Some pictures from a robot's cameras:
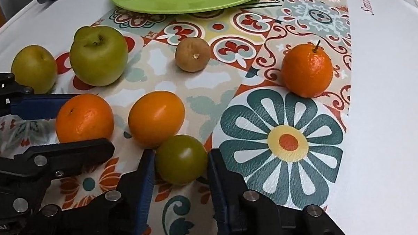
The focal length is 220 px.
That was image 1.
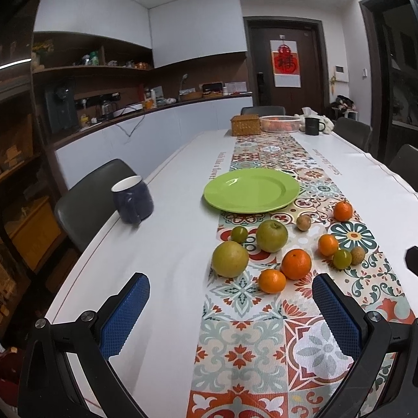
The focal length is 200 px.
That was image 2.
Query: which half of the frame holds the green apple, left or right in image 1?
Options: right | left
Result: left
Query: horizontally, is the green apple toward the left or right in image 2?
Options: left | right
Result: right
